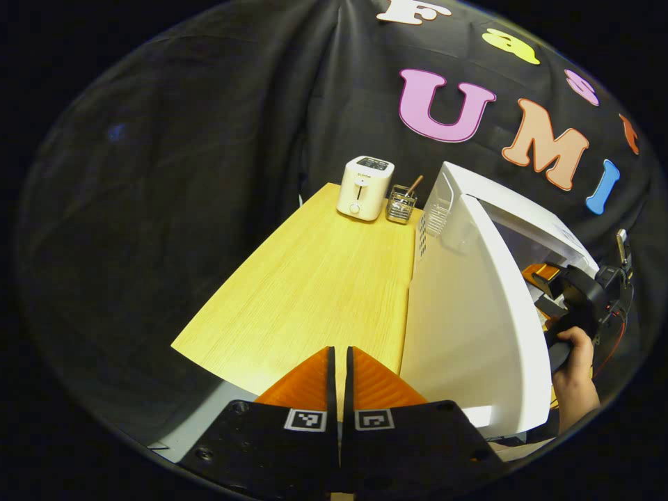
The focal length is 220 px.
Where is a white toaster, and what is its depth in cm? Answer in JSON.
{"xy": [366, 178], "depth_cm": 53.4}
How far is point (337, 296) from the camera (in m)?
0.406
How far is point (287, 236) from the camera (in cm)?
51.5
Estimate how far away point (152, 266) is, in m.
0.335
